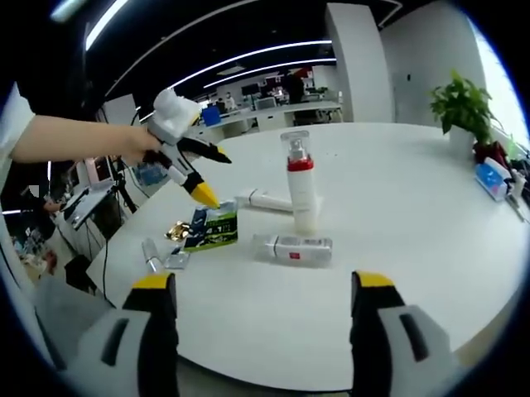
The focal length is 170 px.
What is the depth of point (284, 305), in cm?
18.9
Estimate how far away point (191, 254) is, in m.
0.30
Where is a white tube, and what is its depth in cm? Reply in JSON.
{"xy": [252, 198], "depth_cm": 37.9}
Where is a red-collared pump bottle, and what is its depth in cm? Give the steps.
Location: (301, 165)
Edges: (288, 184), (313, 181)
Size in the image = √((313 − 288)² + (184 − 181)²) = 25 px
Physical size ≈ 3.6 cm
Depth = focal length × physical size / size in the image = 170 × 3.6 / 25 = 24.5 cm
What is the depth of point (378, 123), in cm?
85.2
